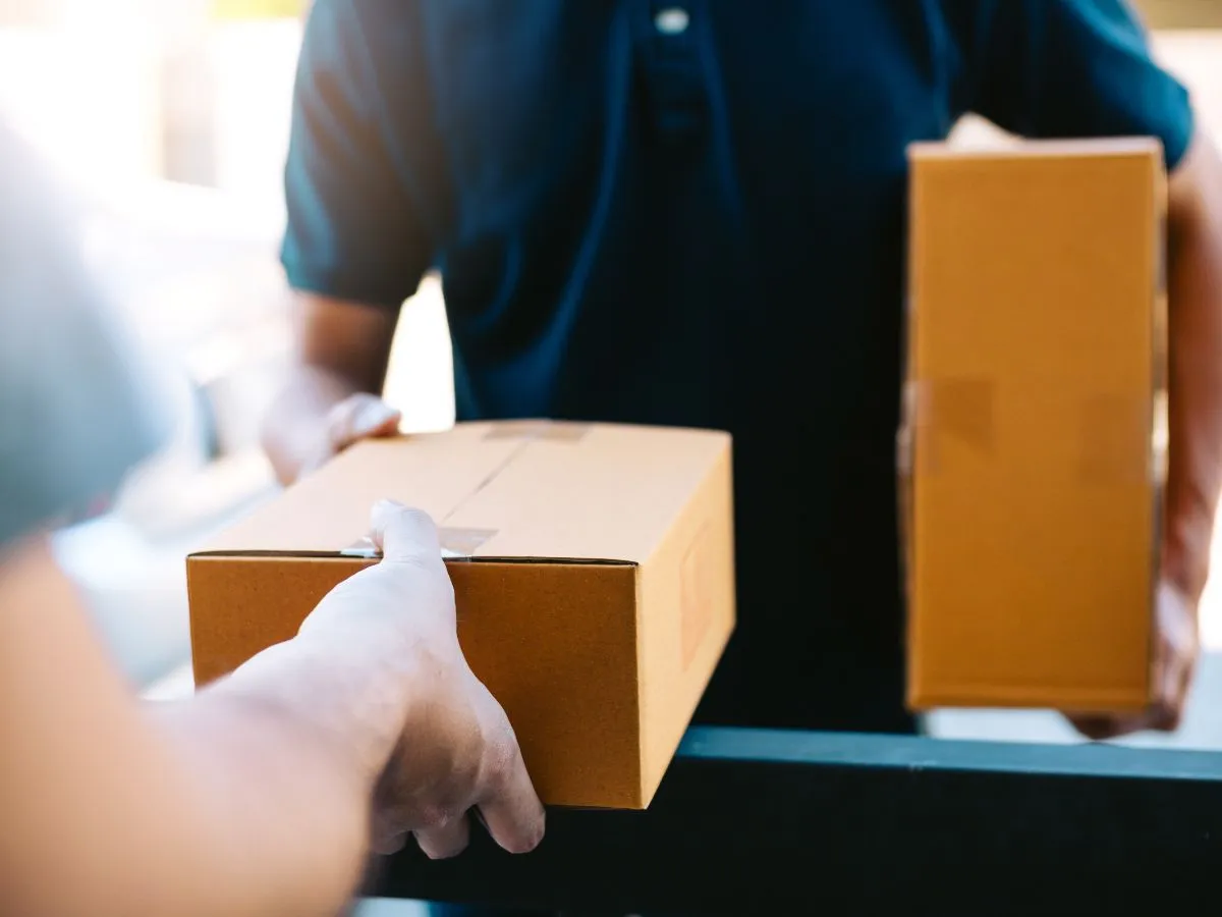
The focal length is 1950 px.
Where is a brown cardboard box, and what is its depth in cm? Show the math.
Location: (1033, 423)
Edges: (1033, 707), (1043, 145)
Span in pixels = √((1043 - 1033)² + (707 - 145)²) = 562 px
Physical span ≈ 33.0 cm
Distance from the camera = focal length · physical span / span in pixels = 1950 · 33.0 / 562 = 114.5 cm
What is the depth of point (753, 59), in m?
1.264
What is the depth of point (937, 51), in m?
1.264
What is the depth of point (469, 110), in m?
1.303
